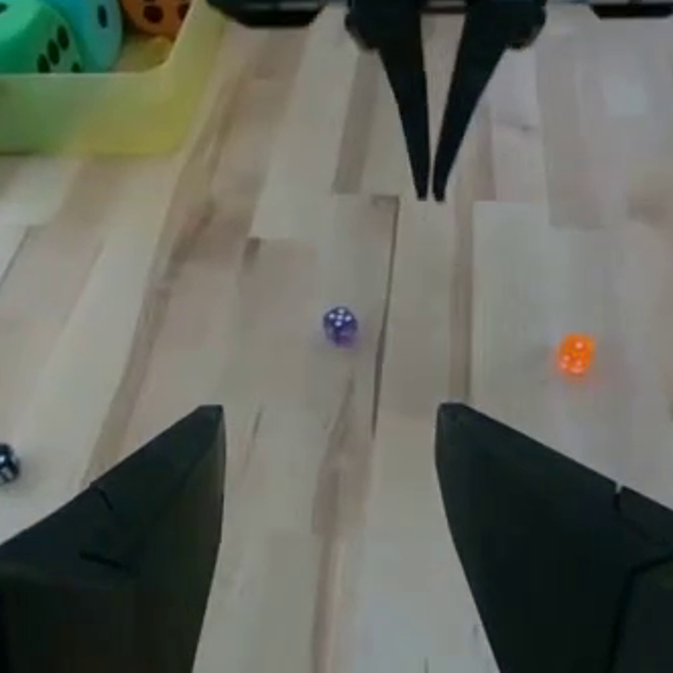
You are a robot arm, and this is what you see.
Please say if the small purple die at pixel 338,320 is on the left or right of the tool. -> right
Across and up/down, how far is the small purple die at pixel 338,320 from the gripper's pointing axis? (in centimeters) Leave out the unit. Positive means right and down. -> 2.2, 6.4
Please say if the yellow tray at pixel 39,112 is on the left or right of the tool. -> left
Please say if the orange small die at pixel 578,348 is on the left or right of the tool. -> right
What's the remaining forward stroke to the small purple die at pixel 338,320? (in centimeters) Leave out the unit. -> 22.1
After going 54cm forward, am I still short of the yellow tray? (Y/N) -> N.
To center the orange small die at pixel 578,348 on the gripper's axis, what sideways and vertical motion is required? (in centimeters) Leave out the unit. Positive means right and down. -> 13.3, 6.7
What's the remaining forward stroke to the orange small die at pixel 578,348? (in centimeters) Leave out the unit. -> 19.1
